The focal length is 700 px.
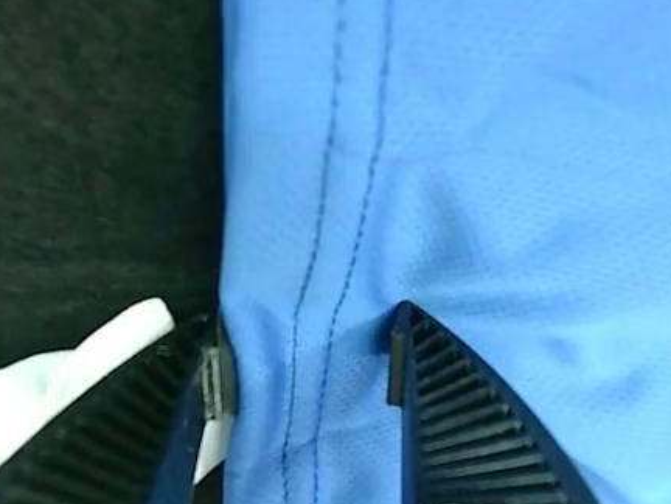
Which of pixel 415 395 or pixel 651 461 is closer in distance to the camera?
pixel 415 395

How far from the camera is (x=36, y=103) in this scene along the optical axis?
12.7 cm

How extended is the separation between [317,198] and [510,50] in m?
0.04

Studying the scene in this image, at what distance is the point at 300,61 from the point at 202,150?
29mm

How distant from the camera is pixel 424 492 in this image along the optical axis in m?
0.09

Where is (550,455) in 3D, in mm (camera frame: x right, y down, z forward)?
(28, 26, 94)

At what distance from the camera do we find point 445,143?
0.13 metres

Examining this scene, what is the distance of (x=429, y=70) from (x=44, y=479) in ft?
0.28

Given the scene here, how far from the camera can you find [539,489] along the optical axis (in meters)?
0.09

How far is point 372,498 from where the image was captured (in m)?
0.15

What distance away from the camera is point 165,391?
0.11 metres

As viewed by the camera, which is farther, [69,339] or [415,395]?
[69,339]

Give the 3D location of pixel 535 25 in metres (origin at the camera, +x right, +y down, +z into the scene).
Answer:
(0.034, -0.038, 0.121)

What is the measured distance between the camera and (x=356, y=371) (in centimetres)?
14.0

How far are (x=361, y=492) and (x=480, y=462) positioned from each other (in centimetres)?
6.2

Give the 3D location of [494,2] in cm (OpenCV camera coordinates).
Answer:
(2.6, -4.1, 11.9)

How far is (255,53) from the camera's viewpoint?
11.6 cm

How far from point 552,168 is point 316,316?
5.1cm

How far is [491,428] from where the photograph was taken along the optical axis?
3.91 inches
